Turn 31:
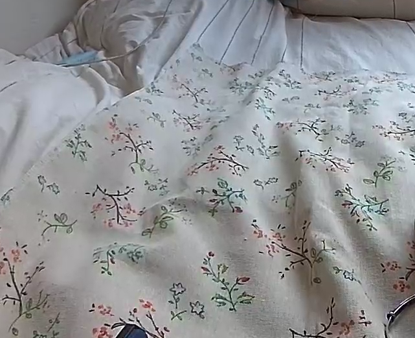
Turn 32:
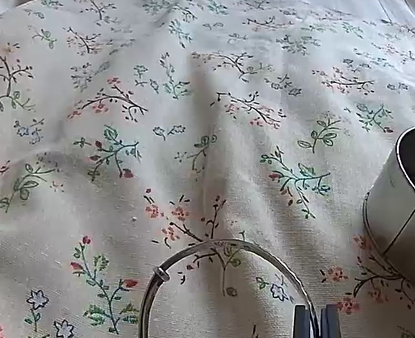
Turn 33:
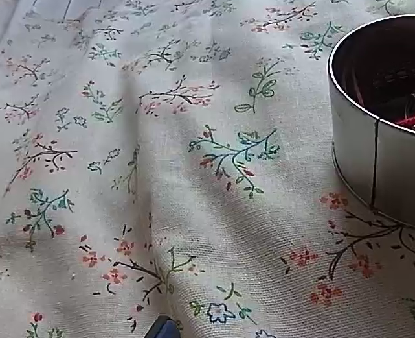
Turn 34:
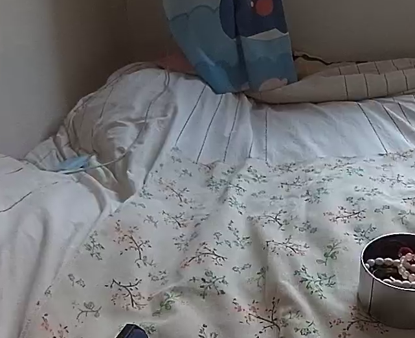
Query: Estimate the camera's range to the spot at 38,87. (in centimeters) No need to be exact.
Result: 93cm
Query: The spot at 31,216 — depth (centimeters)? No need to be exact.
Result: 48cm
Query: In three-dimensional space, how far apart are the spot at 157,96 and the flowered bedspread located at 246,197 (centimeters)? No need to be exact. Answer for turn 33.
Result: 11cm
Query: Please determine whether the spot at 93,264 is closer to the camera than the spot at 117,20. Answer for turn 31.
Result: Yes
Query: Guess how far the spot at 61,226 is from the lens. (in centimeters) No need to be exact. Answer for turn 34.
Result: 48cm
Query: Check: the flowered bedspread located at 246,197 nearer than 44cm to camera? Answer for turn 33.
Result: Yes
